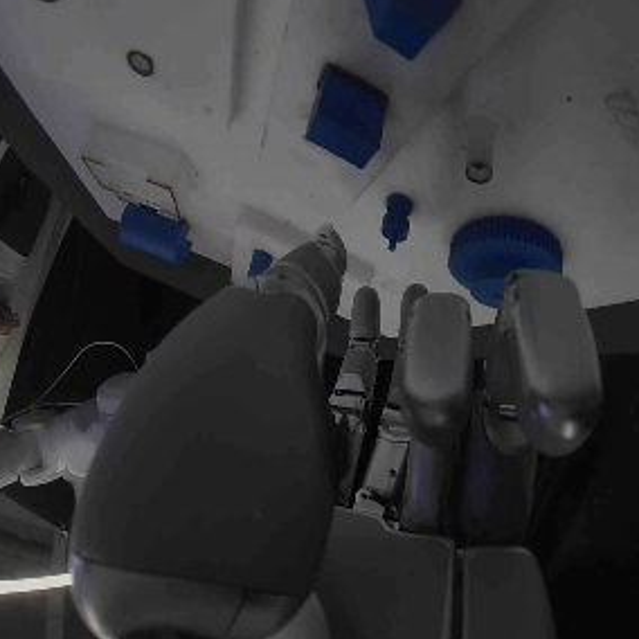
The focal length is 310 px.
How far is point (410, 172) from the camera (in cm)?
11.6
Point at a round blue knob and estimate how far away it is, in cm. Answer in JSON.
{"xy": [484, 250], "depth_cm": 11.9}
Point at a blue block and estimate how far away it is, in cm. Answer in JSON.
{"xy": [349, 115], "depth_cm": 7.8}
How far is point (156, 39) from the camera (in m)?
0.082
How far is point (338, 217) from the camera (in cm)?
16.4
